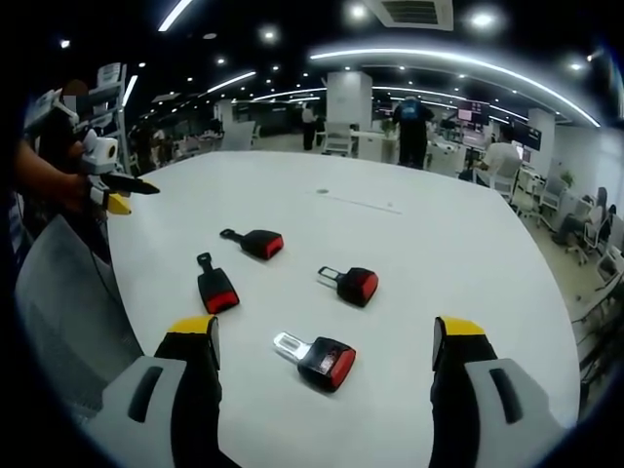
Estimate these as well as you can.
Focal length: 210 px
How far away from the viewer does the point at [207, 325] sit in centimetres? I'd estimate 6.7 cm.
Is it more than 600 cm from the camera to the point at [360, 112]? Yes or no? no
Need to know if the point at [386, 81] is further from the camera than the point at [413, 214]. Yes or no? yes
